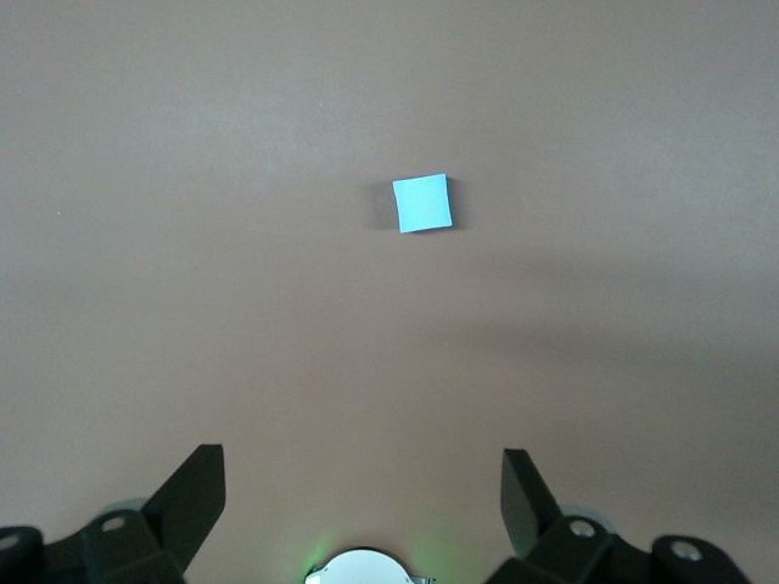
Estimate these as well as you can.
What's the range from the camera to the light blue block at pixel (421, 203), in millimeters?
Answer:
549
Would you mind estimating how wide the light blue block at pixel (421, 203) is, in millimeters?
Answer:
62
